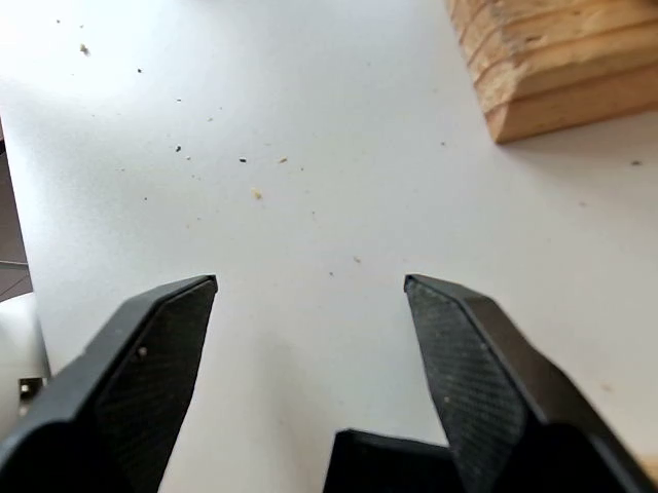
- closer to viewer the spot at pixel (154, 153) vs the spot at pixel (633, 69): spot at pixel (633, 69)
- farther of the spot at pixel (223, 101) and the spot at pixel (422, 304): spot at pixel (223, 101)
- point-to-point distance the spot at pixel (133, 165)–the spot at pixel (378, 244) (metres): 0.122
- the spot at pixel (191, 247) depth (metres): 0.130
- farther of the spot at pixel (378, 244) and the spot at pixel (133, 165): spot at pixel (133, 165)
